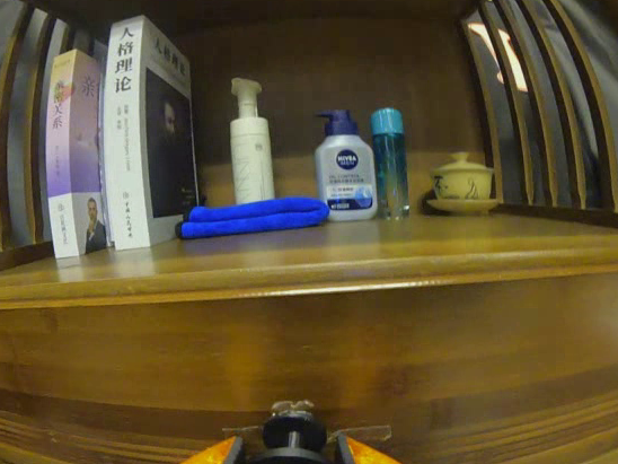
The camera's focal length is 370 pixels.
the slatted side wall at (x=557, y=101) depth (from camera) (centimeters) = 29.0
the lidded cup at (x=461, y=183) depth estimate (centimeters) = 37.7
point (x=157, y=233) z distance from camera (centimeters) = 29.9
the folded cloth at (x=254, y=216) depth (from camera) (centimeters) = 32.1
more distant: point (x=203, y=242) or the slim bottle at (x=389, y=164) = slim bottle at (x=389, y=164)
